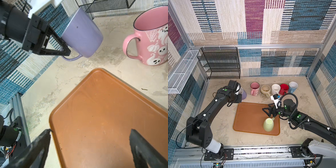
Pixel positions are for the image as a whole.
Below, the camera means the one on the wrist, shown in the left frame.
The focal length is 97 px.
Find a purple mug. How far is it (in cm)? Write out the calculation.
Location: (82, 35)
Edges: (65, 28), (97, 49)
Apparent size = sqrt((97 - 65)^2 + (49 - 28)^2) = 38 px
Actual size ≈ 8.8 cm
Distance from the camera = focal length * actual size / apparent size = 97 * 8.8 / 38 = 22.5 cm
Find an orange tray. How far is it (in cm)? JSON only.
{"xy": [102, 107], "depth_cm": 29.1}
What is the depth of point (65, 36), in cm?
22.8
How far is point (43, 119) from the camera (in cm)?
38.8
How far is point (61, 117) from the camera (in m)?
0.345
